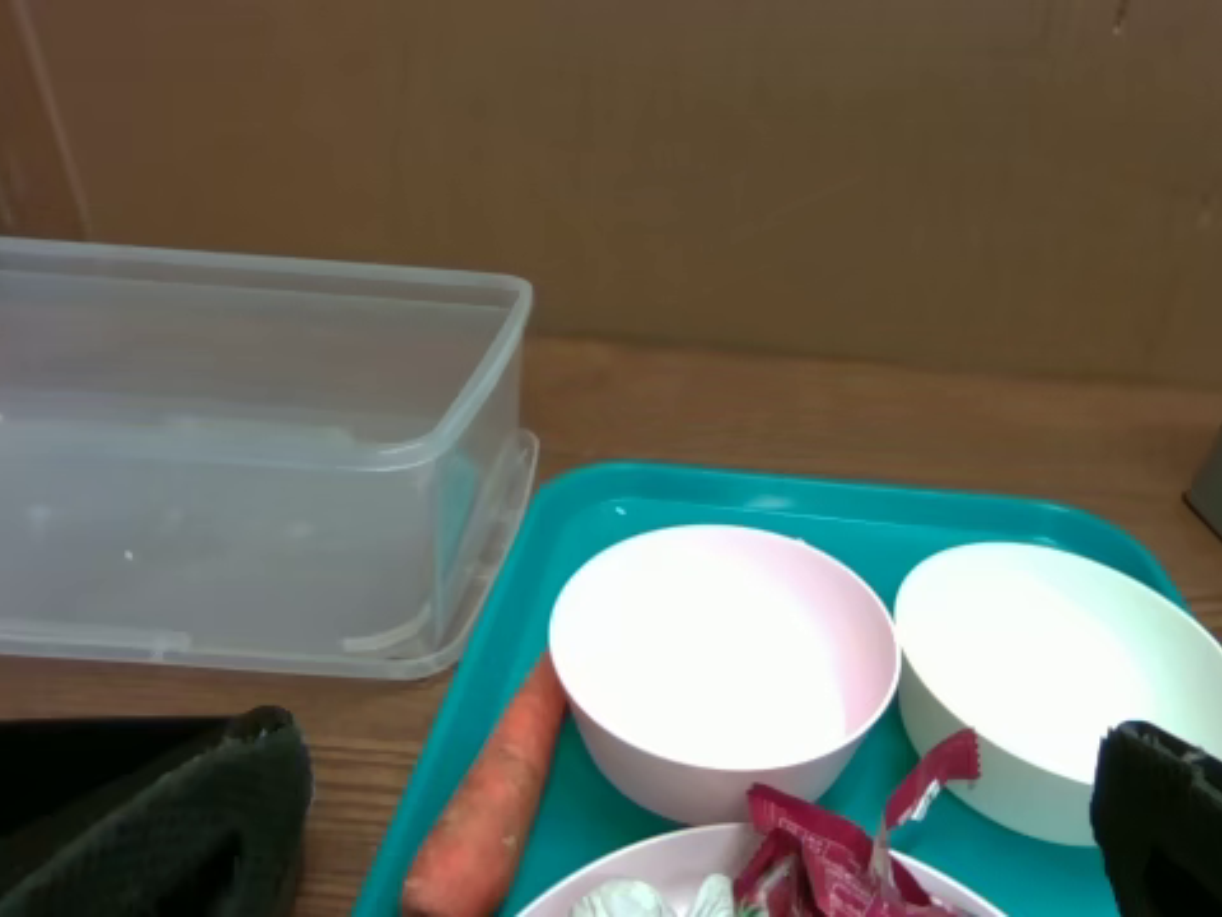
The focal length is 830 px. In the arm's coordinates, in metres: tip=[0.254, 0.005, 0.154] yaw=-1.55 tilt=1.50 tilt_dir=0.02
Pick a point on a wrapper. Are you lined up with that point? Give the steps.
Wrapper: pixel (836, 854)
Going straight down, the gripper lands: below the image
Offset right in the image ≈ 0.048 m
Offset up in the image ≈ 0.074 m
Image right, in the arm's axes = (cos(yaw), sin(yaw)) = (cos(-1.55), sin(-1.55)) = (0.021, -1.000)
Image up, in the arm's axes = (-sin(yaw), cos(yaw)) = (1.000, 0.021)
Move = offset right * image right + offset up * image up = 0.048 * (0.021, -1.000) + 0.074 * (1.000, 0.021) = (0.075, -0.046) m
New position = tip + move = (0.254, 0.005) + (0.075, -0.046) = (0.329, -0.041) m
Length of the move = sqrt(0.075^2 + (-0.046)^2) = 0.088 m
Lined up (within 0.02 m)? 0.088 >= 0.02, so no
